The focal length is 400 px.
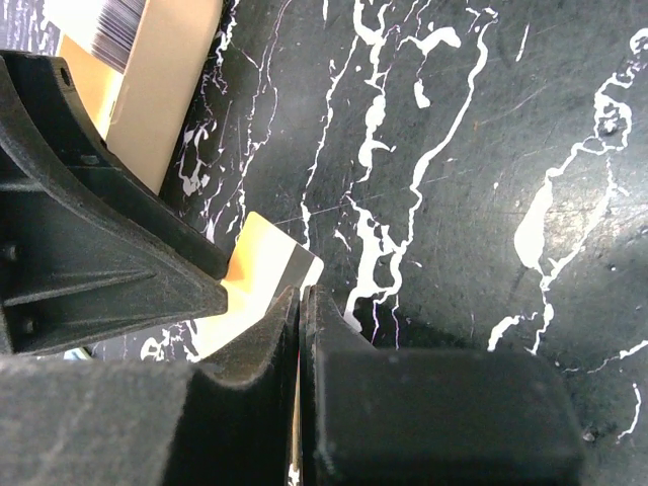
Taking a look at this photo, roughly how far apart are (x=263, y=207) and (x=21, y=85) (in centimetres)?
10.9

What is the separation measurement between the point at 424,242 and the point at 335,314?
0.053 meters

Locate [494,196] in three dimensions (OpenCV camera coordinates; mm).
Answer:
(56, -16, 131)

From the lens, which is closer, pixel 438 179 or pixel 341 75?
pixel 438 179

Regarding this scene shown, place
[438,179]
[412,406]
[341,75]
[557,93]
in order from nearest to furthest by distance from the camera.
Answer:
[412,406]
[557,93]
[438,179]
[341,75]

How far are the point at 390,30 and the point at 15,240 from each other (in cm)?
15.9

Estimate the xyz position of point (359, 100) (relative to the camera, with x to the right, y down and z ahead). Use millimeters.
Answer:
(15, -60, 165)

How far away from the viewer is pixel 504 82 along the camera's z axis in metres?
0.131

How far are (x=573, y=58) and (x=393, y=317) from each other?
0.102 meters

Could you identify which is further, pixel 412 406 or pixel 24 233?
pixel 24 233

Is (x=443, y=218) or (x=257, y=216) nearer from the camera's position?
(x=443, y=218)

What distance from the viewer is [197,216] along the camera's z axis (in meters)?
0.226

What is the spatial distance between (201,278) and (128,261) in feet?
0.095

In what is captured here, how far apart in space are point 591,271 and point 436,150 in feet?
0.208

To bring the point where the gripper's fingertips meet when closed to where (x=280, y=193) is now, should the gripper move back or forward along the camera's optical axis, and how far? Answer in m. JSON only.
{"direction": "forward", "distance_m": 0.039}

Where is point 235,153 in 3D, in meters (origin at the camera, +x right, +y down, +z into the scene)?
(-0.047, -0.049, 0.210)

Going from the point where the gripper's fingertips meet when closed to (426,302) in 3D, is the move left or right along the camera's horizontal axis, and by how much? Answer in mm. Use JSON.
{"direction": "right", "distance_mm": 45}

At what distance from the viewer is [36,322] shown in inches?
5.88

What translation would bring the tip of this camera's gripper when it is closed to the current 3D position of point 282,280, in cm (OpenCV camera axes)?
(-1.1, -0.1, 3.5)

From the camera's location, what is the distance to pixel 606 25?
0.377 ft

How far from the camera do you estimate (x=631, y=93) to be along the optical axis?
0.111 metres

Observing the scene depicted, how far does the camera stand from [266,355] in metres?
0.080

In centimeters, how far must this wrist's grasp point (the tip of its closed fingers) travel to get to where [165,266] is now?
5.6

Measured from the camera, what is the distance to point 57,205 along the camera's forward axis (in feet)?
0.446

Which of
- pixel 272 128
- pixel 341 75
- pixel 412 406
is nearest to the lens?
pixel 412 406

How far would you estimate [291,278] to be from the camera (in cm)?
18.2

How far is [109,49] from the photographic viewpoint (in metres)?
0.192
